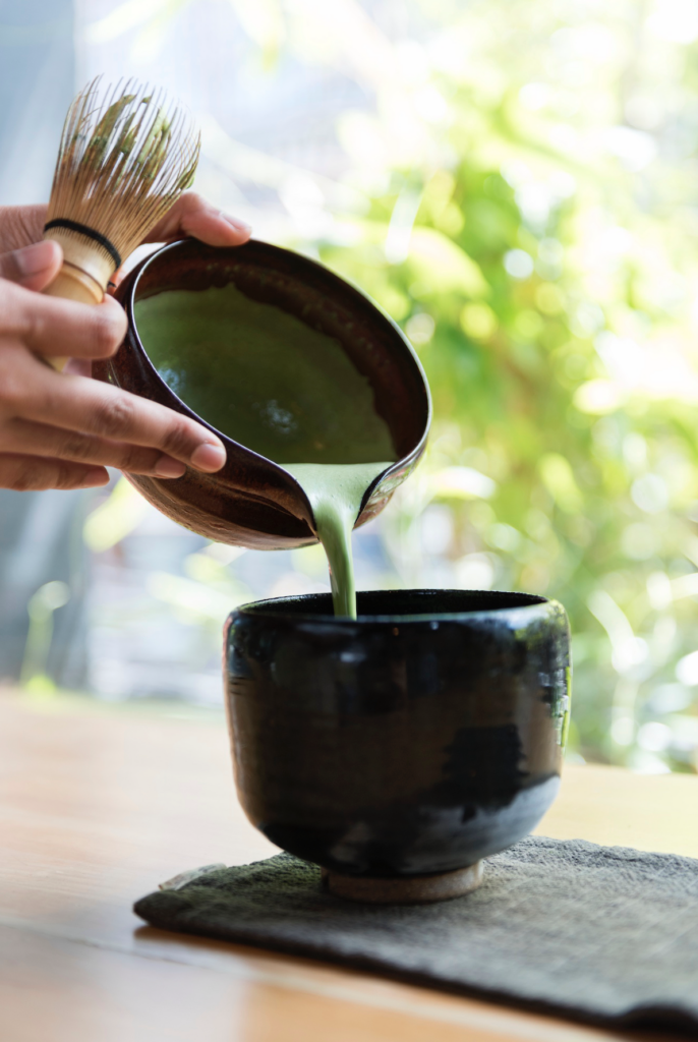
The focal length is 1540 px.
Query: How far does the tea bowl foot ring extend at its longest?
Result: 5.1cm.
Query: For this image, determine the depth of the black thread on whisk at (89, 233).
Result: 49.8cm.
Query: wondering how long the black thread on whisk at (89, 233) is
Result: 2.4cm.
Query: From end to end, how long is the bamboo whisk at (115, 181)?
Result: 9.7cm.
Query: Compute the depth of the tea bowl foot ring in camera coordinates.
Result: 50.6cm.
